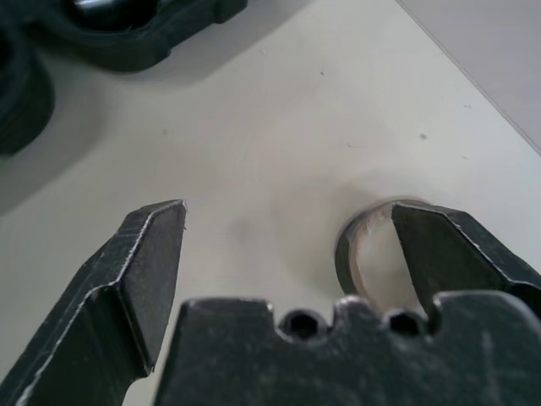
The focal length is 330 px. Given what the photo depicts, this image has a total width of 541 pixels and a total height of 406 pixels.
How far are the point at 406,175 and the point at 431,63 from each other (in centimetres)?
6.2

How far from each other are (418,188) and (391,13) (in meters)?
0.091

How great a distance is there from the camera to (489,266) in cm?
6.5

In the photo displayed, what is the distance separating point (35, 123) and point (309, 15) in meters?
0.130

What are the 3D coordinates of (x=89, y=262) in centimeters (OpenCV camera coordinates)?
(-3.4, 1.3, 6.5)

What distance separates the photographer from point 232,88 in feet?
0.480

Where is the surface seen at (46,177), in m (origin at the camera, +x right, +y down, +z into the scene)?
(-0.085, -0.008, 0.129)

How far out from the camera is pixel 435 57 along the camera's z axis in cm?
16.2

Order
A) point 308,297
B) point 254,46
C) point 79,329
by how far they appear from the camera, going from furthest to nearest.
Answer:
point 254,46 > point 308,297 > point 79,329

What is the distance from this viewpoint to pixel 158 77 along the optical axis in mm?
143

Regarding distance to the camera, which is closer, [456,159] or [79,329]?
[79,329]

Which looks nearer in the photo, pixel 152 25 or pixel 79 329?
pixel 79 329

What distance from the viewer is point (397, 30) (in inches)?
6.46

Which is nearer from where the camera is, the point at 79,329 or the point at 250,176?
the point at 79,329

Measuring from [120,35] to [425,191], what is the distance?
0.140m

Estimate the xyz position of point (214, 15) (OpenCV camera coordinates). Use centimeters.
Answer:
(-2.3, -8.2, 15.0)

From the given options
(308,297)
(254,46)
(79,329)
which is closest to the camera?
(79,329)

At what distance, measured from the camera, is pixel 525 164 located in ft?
0.496

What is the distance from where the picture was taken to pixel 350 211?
0.135m

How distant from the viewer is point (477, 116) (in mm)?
155

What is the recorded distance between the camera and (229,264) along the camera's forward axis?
12.5 centimetres

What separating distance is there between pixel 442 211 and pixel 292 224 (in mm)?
61

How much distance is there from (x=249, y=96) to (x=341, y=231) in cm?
7.0
